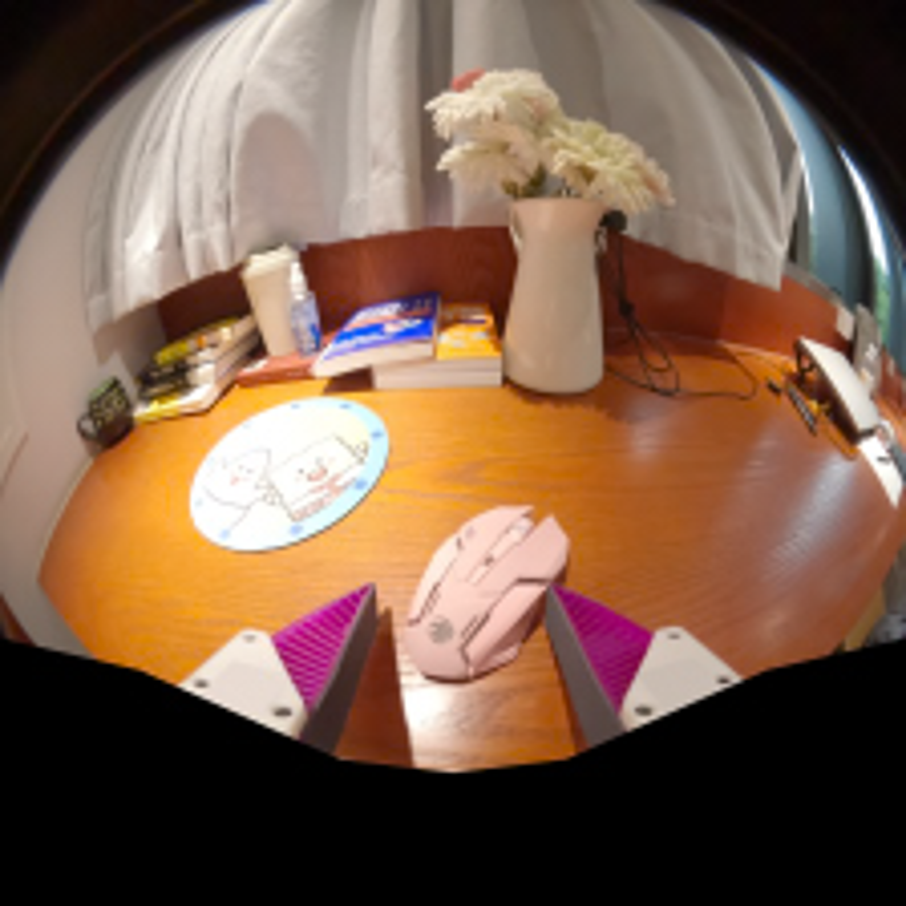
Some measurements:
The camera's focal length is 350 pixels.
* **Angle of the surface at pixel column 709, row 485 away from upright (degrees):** 90
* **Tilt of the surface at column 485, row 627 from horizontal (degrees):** 34
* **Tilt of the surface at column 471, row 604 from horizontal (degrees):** 13
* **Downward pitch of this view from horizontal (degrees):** 40
